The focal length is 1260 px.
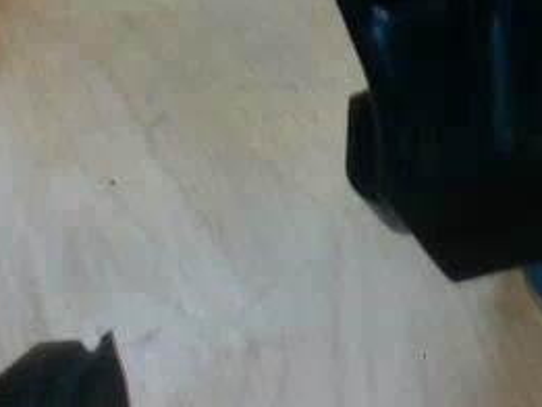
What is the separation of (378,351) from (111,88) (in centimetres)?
11.8

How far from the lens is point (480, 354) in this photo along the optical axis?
0.955 feet

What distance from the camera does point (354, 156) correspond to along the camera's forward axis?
0.182 m

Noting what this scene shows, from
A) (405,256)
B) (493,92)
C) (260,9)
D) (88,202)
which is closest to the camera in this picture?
(493,92)

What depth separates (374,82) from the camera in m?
0.154

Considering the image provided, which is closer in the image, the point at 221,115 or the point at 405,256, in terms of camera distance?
the point at 405,256

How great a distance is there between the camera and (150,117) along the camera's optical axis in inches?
13.96

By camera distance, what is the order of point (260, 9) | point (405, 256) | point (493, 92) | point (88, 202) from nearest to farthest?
point (493, 92) → point (405, 256) → point (88, 202) → point (260, 9)

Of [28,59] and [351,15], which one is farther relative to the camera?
[28,59]

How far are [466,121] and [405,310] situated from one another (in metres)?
0.160

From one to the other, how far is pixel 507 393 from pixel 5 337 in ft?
0.396

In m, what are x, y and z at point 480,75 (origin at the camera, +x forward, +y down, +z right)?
(0.148, -0.015, 0.025)

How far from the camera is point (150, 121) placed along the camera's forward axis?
353mm

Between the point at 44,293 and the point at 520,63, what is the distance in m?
0.199

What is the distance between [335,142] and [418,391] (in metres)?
0.079

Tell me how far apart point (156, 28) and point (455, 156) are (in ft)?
0.788

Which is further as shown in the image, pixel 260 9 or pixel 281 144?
pixel 260 9

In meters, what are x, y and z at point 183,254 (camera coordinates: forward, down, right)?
(0.324, 0.013, -0.021)

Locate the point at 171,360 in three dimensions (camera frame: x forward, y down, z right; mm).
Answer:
(305, 36, -23)

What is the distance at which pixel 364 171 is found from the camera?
17.7 centimetres

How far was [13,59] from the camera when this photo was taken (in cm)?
37.8

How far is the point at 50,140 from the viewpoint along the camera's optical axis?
35.6cm

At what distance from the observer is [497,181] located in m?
0.148
